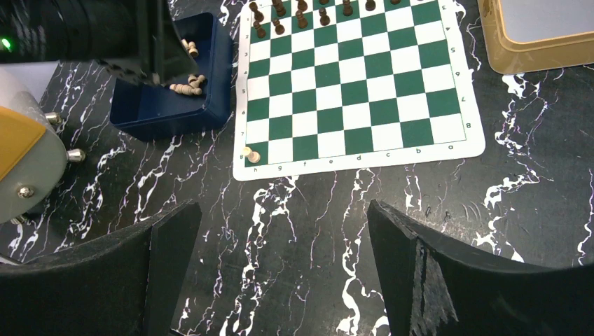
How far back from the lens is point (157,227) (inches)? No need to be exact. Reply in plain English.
I'd say 4 inches.

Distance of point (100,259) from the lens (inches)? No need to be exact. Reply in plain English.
Approximately 3 inches.

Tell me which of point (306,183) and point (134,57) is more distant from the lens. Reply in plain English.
Point (306,183) is the more distant one.

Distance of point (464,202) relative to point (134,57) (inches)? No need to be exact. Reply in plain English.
~15 inches

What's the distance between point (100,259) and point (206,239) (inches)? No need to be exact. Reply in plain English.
Somewhere around 15 inches.

